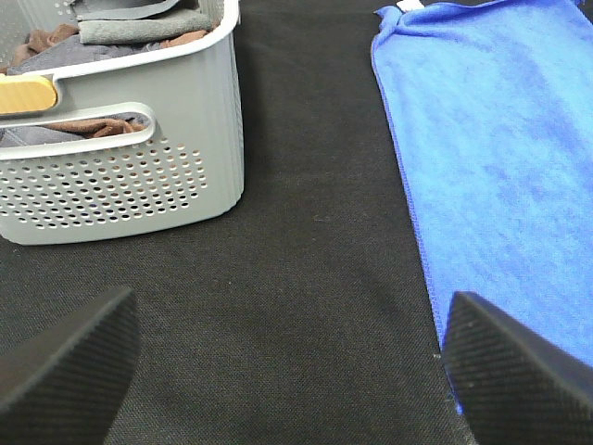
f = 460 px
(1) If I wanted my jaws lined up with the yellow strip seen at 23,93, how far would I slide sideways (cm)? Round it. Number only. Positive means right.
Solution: -16
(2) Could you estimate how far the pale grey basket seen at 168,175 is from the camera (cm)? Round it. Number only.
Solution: 38
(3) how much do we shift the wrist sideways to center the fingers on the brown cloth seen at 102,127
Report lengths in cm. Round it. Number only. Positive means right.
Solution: -19
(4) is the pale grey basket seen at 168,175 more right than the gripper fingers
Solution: no
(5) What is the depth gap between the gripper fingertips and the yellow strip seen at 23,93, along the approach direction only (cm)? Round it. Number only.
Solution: 19
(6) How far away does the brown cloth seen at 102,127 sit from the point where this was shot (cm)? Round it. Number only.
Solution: 46
